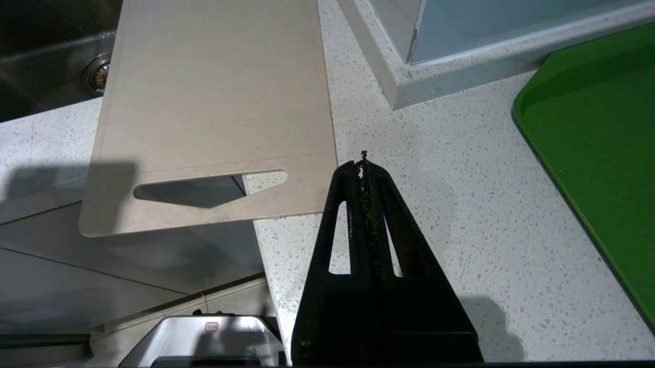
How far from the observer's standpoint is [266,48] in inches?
16.22

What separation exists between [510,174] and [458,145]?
2.33 inches

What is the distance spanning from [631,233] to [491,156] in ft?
0.465

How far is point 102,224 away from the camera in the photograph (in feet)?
1.070

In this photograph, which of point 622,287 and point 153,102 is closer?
point 622,287

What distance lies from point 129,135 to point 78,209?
0.114 metres

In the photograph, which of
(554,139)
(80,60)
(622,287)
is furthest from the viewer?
(80,60)

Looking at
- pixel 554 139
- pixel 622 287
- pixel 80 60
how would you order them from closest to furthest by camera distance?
pixel 622 287 < pixel 554 139 < pixel 80 60

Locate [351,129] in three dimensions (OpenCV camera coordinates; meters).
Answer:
(0.026, -0.059, 0.367)

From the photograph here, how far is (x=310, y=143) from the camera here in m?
0.357

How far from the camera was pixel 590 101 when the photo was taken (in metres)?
0.378

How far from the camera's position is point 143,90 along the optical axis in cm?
39.1

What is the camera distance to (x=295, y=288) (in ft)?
0.920

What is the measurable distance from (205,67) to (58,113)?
172 mm

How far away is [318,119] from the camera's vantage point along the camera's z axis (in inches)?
14.53

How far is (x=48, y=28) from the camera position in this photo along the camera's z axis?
65.2 centimetres

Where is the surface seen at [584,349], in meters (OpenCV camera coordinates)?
(0.211, 0.137, 0.274)

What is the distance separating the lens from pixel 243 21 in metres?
0.430

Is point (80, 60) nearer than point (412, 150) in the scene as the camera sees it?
No

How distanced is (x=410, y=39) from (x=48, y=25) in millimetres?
717

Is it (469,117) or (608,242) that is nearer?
(608,242)

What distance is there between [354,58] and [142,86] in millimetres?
251

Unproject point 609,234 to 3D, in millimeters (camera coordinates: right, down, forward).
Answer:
(264, 47, 311)
